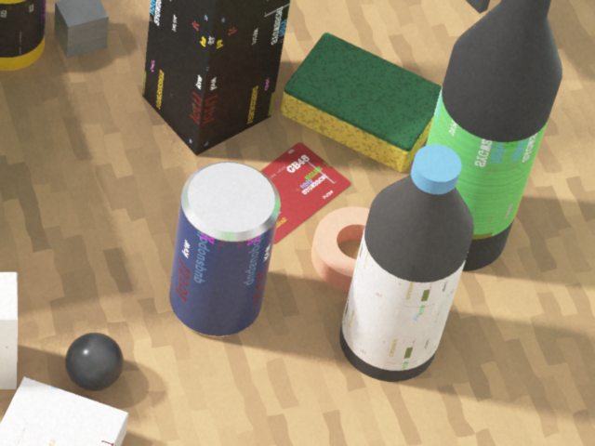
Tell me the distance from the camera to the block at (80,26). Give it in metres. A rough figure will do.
1.5
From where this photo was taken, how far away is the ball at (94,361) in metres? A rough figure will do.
1.4
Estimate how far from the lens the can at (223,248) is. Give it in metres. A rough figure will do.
1.3
